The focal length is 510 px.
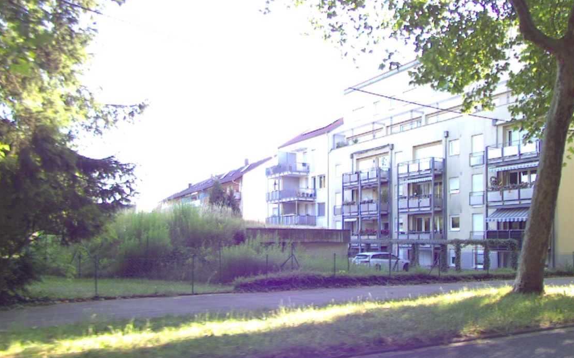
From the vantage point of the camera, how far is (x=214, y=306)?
424 inches

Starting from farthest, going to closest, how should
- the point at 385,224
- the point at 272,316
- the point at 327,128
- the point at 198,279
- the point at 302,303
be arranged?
the point at 327,128 → the point at 385,224 → the point at 198,279 → the point at 302,303 → the point at 272,316

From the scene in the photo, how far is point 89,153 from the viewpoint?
1335cm

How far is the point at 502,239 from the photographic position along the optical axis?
28539mm

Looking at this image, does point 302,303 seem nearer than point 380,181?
Yes

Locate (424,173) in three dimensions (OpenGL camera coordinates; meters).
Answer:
(10.51, 0.38, -39.65)

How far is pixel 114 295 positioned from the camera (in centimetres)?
1293

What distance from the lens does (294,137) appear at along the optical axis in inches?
2329

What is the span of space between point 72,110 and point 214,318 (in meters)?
6.61

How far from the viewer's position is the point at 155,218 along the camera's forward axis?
20.2m

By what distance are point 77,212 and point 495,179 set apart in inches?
1173

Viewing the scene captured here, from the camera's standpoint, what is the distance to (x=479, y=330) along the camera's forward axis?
7438 mm

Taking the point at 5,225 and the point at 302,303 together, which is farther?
the point at 5,225

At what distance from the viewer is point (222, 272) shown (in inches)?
707

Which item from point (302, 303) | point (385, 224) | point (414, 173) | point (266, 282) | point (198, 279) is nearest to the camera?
point (302, 303)

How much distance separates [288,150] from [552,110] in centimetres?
4815

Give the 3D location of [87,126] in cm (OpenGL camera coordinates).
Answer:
(-612, 153, -1573)

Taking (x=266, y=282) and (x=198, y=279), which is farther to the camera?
(x=198, y=279)

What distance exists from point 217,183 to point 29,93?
5605 cm

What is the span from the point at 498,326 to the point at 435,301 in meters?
2.55

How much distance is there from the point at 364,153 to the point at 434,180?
716 centimetres

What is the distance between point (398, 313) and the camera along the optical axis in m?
8.59

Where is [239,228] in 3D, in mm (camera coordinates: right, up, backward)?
(-1996, -1979, -21225)
